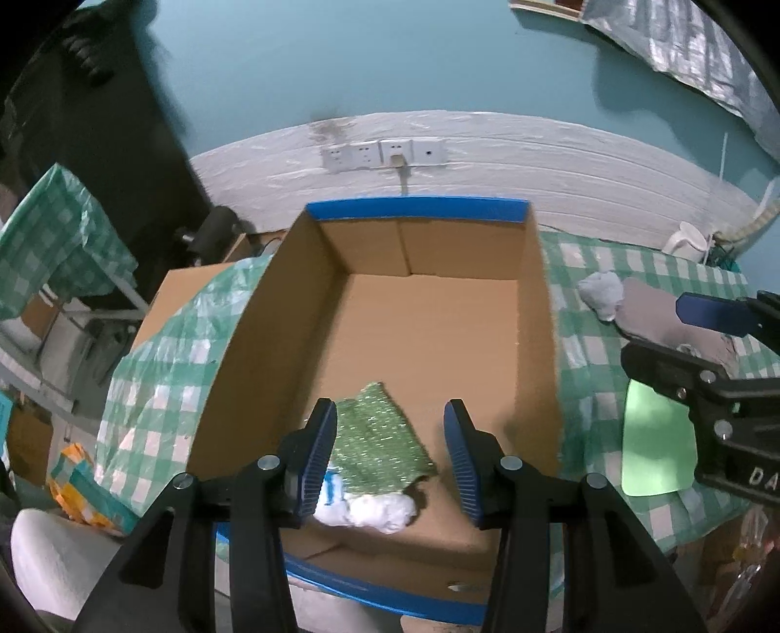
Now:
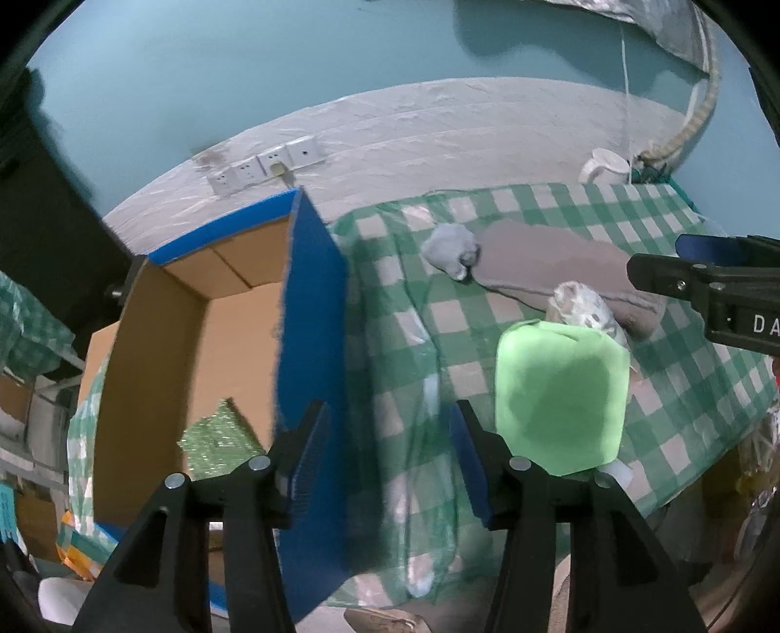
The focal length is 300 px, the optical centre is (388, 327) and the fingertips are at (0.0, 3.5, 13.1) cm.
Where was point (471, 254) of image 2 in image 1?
[620, 302]
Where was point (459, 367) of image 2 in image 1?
[603, 395]
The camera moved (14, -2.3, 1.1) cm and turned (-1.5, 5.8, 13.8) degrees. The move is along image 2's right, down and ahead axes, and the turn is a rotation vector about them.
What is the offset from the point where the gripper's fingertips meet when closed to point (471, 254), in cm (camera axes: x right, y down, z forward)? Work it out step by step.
Same point in image 1: (620, 302)
Lens distortion: too large to triangulate
Estimated depth ~ 27.6 cm
Right of the camera ~ 8.0 cm
Down from the camera ~ -7.1 cm
From the fingertips = (right, down, depth) - fingertips = (8.0, -7.1, 27.6) - (0.0, 3.5, 13.1) = (8.0, -10.6, 14.5) cm
Would the fingertips close on that exact spot? no
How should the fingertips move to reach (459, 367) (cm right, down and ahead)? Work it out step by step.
Same point in image 1: (603, 395)
Lens distortion: too large to triangulate
Estimated depth ~ 25.5 cm
Right of the camera ~ 6.3 cm
Down from the camera ~ 3.4 cm
From the fingertips = (right, down, depth) - fingertips = (6.3, 3.4, 25.5) - (0.0, 3.5, 13.1) = (6.3, -0.1, 12.4) cm
Would the fingertips close on that exact spot? no
